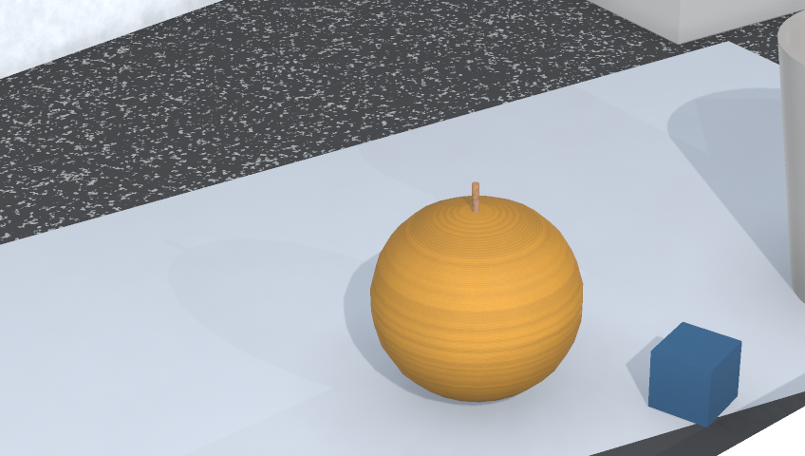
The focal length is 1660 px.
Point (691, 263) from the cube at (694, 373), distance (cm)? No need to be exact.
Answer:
about 11 centimeters
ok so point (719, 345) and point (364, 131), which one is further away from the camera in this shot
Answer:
point (364, 131)
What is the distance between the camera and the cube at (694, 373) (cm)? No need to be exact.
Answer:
about 55 centimeters
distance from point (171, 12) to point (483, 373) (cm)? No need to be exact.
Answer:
about 296 centimeters
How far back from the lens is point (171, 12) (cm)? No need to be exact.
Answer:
about 341 centimeters
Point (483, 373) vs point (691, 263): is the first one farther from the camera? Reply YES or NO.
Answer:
NO
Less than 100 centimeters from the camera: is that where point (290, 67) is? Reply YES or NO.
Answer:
NO
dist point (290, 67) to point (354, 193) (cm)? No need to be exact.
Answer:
about 248 centimeters
